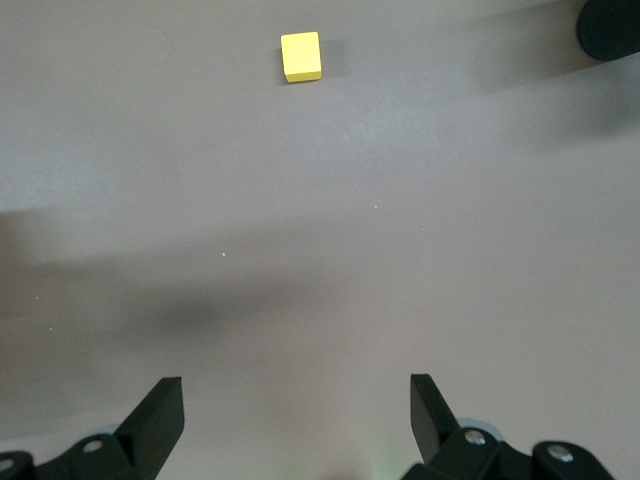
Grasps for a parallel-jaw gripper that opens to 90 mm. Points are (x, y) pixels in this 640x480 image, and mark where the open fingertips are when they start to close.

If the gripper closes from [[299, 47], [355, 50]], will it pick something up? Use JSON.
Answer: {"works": false, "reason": "finger_hits_object"}

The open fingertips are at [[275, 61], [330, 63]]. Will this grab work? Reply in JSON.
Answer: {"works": true}

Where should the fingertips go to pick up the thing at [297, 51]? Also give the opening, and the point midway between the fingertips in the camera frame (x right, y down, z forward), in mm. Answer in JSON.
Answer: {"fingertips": [[277, 63], [326, 58]], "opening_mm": 69, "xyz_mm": [-28, -252, 536]}

